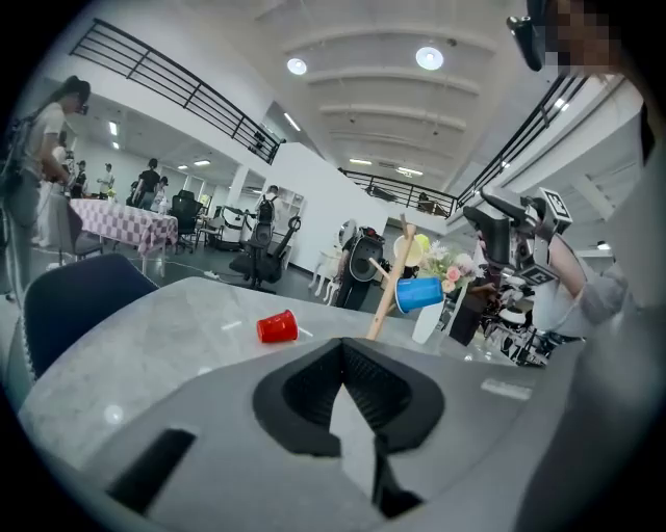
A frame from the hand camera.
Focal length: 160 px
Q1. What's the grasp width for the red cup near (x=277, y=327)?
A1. Approximately 8.5 cm.

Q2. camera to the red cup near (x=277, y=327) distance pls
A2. About 30.8 cm from the camera.

